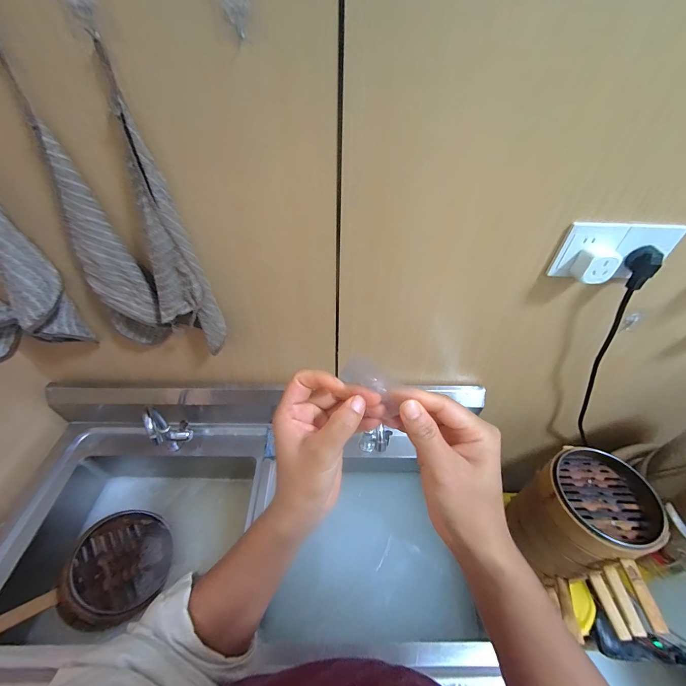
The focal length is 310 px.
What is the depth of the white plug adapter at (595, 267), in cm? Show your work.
Edges: (571, 264), (621, 264)
Real size ≈ 7.7 cm
Apparent size = 621 − 571 = 50 px
Distance from the camera = focal length × real size / apparent size = 310 × 7.7 / 50 = 47.7 cm
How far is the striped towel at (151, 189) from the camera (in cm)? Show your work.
Edges: (93, 44), (223, 347)
Real size ≈ 47.8 cm
Apparent size = √((223 − 93)² + (347 − 44)²) = 330 px
Distance from the camera = focal length × real size / apparent size = 310 × 47.8 / 330 = 44.9 cm
